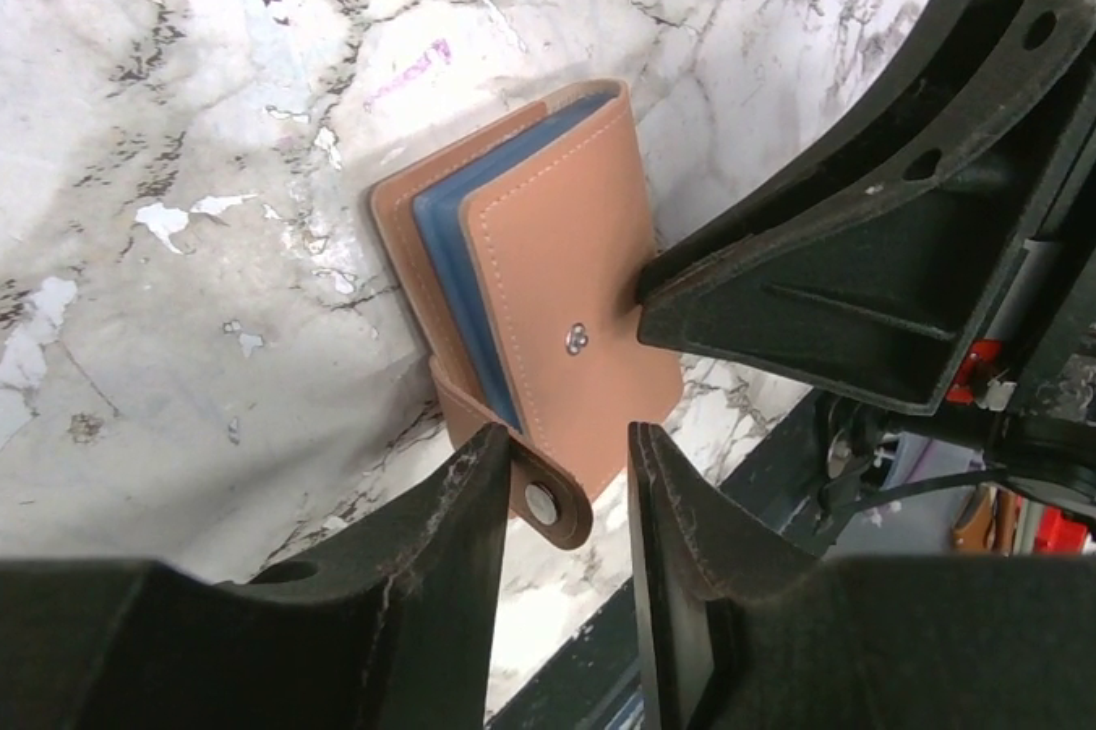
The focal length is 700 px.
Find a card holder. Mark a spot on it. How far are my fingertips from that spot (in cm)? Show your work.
Where the fingertips would meet: at (572, 438), depth: about 14.9 cm
Card holder: at (511, 218), depth: about 15.3 cm
Ahead = object depth - fingertip depth = 15.3 - 14.9 = 0.4 cm
Right of the fingertips: about -1.3 cm
Down from the fingertips: about -4.7 cm
Straight-line distance = sqrt(ahead^2 + right^2 + down^2) = sqrt(0.4^2 + (-1.3)^2 + (-4.7)^2) = 4.9 cm
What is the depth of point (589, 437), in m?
0.200
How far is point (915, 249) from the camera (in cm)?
17.1
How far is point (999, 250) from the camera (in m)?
0.158
